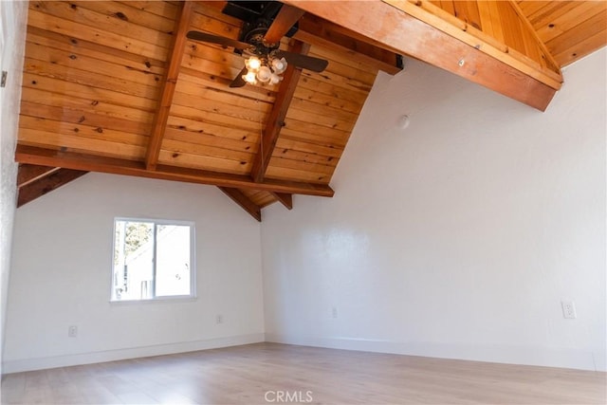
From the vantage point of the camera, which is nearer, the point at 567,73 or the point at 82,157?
the point at 567,73

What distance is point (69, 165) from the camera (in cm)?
347

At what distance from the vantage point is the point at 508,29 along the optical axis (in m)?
2.50

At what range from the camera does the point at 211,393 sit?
8.73 feet

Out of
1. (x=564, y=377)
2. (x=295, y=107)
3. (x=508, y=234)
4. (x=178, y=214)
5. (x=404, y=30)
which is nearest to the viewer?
(x=404, y=30)

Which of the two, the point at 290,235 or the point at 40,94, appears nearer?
the point at 40,94

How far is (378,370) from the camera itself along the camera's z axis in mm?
3100

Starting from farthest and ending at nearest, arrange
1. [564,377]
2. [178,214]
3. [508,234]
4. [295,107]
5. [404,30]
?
[178,214]
[295,107]
[508,234]
[564,377]
[404,30]

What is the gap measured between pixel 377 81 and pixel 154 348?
14.2 ft

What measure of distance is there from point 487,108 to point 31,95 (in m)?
3.88

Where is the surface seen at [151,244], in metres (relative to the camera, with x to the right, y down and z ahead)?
(-2.09, 0.57, 5.19)

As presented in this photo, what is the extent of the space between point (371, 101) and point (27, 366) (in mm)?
4816

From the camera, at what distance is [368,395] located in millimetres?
2348

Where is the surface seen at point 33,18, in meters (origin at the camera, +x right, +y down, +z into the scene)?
(-2.04, -1.39, 2.85)

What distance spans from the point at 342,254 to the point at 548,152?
2419mm

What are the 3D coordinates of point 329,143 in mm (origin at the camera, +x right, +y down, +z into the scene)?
(322, -727, 4668)

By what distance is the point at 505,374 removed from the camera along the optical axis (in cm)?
264

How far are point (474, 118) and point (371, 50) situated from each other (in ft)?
4.10

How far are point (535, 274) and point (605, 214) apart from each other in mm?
629

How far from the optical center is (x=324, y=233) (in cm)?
491

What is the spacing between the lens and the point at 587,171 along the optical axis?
8.73ft

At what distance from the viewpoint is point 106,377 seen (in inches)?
138

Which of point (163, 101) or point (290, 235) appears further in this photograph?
point (290, 235)
